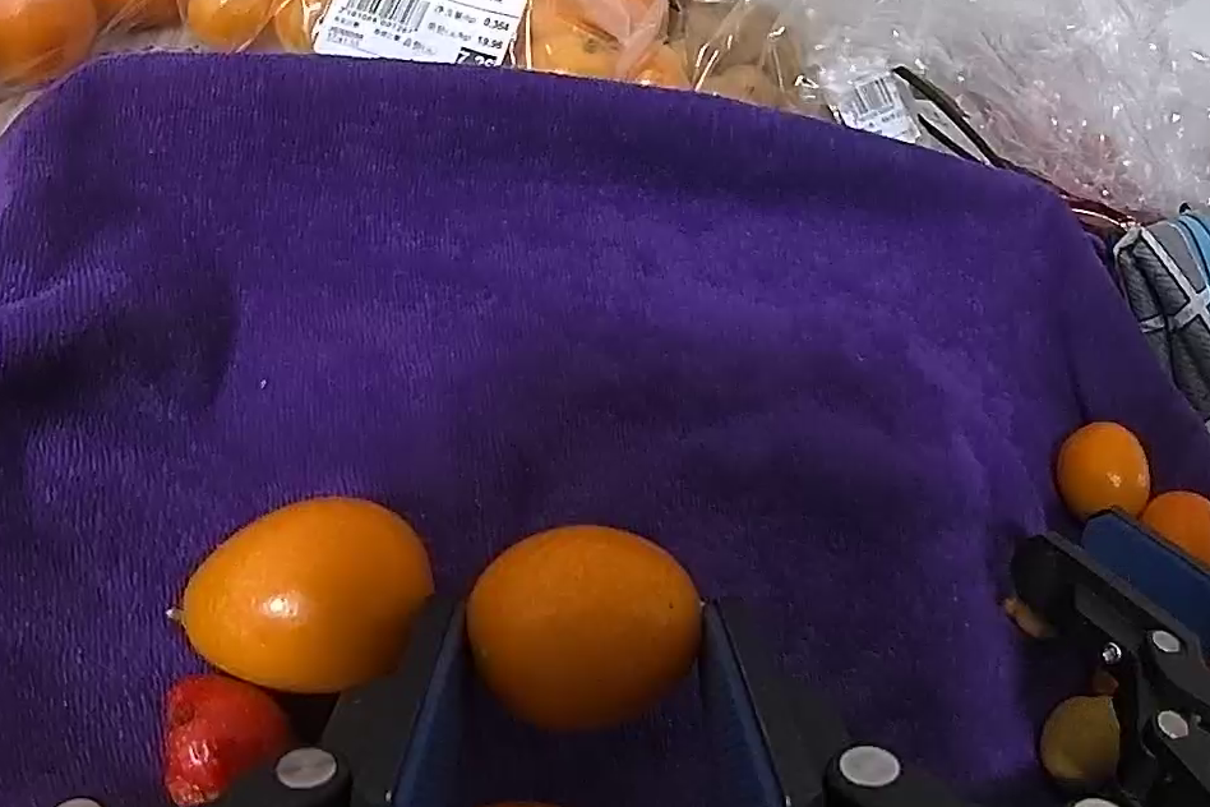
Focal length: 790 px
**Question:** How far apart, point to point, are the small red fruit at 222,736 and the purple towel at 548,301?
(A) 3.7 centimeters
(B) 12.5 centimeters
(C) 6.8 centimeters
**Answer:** B

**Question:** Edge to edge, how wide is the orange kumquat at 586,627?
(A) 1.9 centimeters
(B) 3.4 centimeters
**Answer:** B

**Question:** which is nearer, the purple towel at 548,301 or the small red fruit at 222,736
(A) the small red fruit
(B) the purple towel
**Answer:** A

